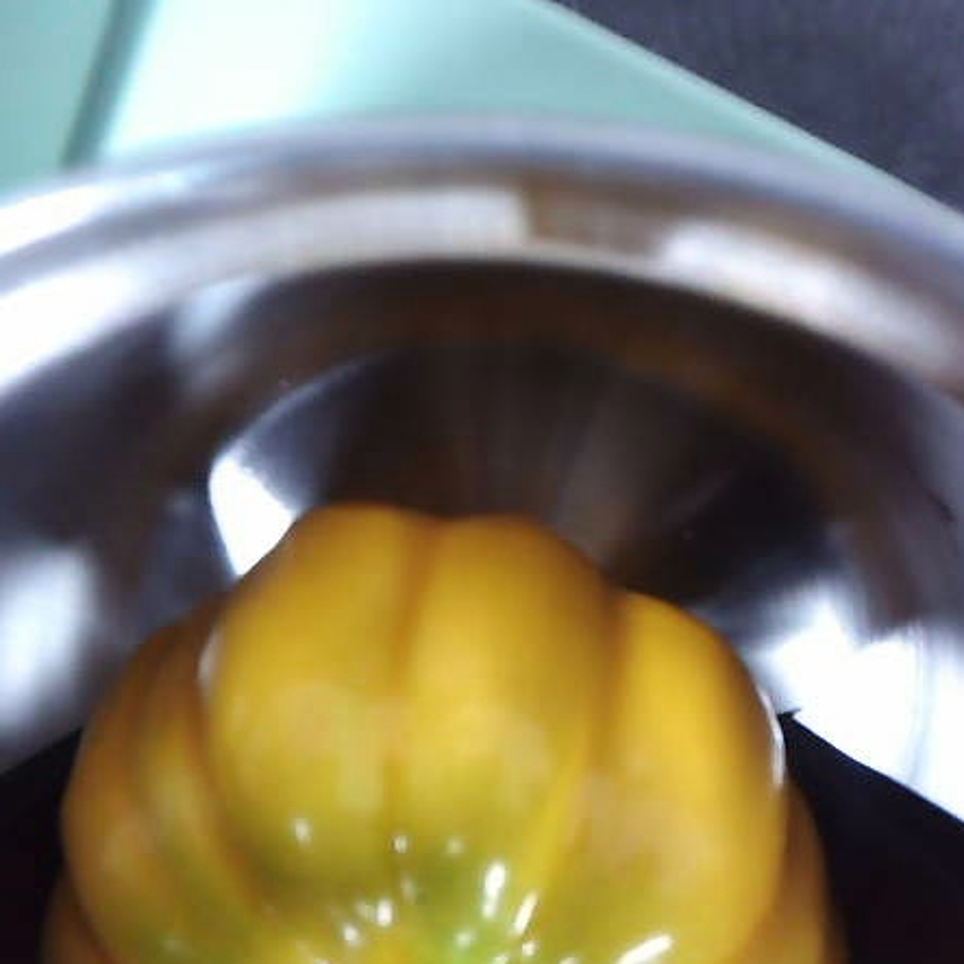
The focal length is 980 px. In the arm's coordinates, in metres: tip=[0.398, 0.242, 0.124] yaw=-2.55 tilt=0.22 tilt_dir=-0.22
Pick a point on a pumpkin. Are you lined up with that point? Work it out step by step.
Pumpkin: at (440, 806)
Where the gripper would land: (443, 755)
Gap right in the picture ≈ 0.006 m
Gap up in the picture ≈ 0.019 m (measured parallel to the ground, though from here the point appears below the landing spot)
Picture right, in the arm's axes = (cos(yaw), sin(yaw)) = (cos(-2.55), sin(-2.55)) = (-0.830, -0.558)
Picture up, in the arm's axes = (-sin(yaw), cos(yaw)) = (0.558, -0.830)
Move = gap right × picture right + gap up × picture up = 0.006 × (-0.830, -0.558) + 0.019 × (0.558, -0.830) = (0.006, -0.019) m
Target = tip + move = (0.398, 0.242) + (0.006, -0.019) = (0.404, 0.223) m
Length of the move = √(0.006² + (-0.019)²) = 0.01992 m
Lined up (within 0.02 m)? 0.01992 < 0.02, so yes
